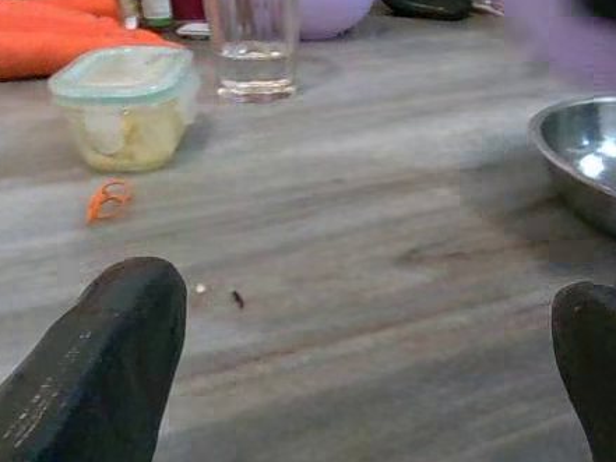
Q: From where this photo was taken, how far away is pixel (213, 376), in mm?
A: About 181 millimeters.
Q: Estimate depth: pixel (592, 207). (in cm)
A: Pixel (592, 207) sits about 24.2 centimeters away.
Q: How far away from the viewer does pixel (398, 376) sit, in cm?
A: About 18.0 centimeters.
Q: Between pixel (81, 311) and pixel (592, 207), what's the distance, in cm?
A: I'd say 22.7 centimeters.
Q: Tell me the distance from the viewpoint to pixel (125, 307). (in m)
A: Maybe 0.079 meters.
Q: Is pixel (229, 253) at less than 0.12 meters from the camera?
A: no
